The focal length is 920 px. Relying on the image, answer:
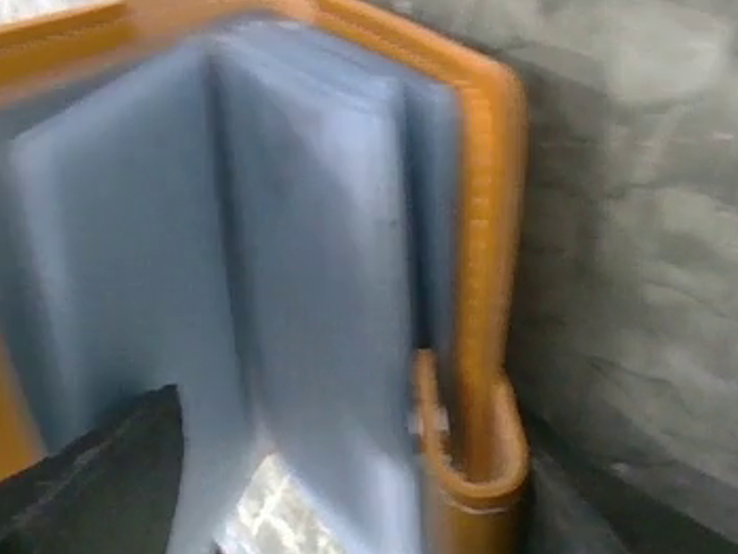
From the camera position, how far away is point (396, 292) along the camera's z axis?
121mm

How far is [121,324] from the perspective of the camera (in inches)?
5.25

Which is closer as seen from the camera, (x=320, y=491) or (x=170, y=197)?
(x=170, y=197)

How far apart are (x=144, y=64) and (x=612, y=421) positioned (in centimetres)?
8.5

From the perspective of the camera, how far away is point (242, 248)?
0.491ft

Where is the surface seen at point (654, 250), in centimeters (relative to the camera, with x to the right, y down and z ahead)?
(3.5, -0.3, 11.4)

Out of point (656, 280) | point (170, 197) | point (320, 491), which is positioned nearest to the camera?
point (656, 280)

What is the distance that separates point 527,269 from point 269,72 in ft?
0.153

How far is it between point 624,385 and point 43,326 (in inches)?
3.17

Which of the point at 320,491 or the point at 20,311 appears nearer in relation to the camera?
the point at 20,311

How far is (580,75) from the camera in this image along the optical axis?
114 millimetres

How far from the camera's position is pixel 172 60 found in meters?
0.134

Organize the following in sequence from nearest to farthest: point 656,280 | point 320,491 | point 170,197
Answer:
1. point 656,280
2. point 170,197
3. point 320,491

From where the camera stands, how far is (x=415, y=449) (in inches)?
5.07

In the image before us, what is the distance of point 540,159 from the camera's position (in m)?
0.125

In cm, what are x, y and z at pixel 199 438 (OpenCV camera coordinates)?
(-2.9, 2.8, 15.7)

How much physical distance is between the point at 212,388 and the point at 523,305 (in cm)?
5.6

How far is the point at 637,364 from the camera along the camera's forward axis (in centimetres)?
12.3

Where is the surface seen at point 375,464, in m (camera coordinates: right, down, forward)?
(0.001, 0.029, 0.139)

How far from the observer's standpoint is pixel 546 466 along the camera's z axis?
109 mm

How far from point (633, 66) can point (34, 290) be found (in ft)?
0.269

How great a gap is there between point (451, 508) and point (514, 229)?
1.65 inches
